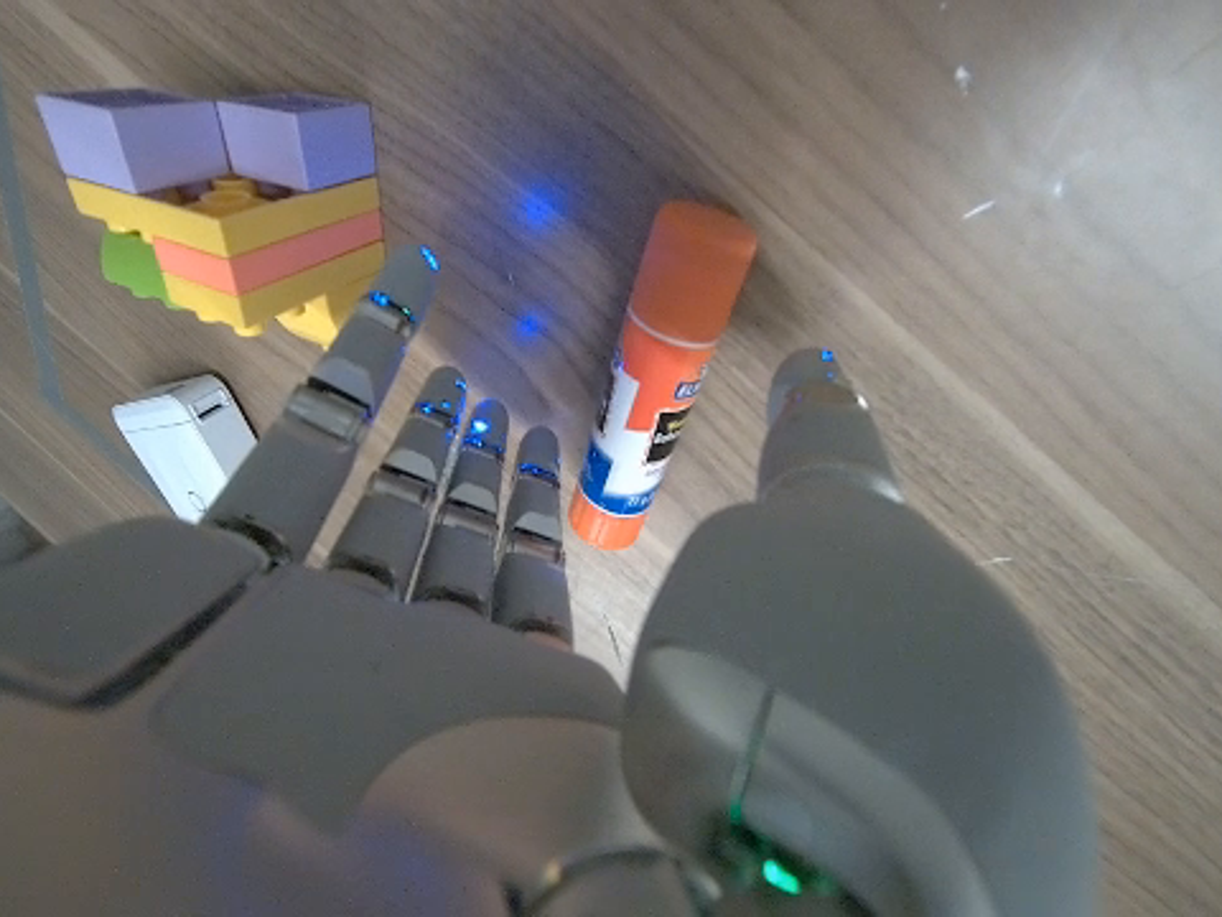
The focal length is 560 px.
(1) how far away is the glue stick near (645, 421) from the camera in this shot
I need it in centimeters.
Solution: 17
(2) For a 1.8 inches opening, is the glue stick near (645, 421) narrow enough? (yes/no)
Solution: Yes
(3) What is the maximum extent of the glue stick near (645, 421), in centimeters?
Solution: 10
